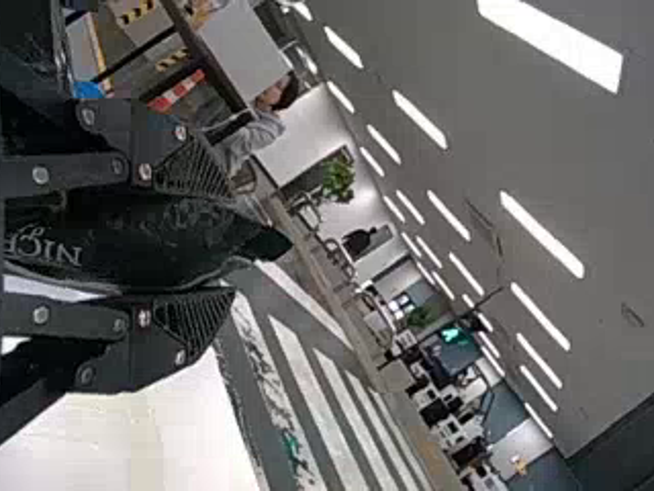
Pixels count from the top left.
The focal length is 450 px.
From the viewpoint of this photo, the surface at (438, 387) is 8.88 metres away.
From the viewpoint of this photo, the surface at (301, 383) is 3.61 metres away.
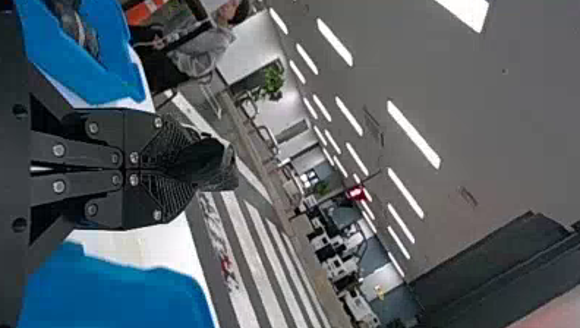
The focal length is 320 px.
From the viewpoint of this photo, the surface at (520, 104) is 2.46 metres away.
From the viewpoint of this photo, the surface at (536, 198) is 2.83 metres away.
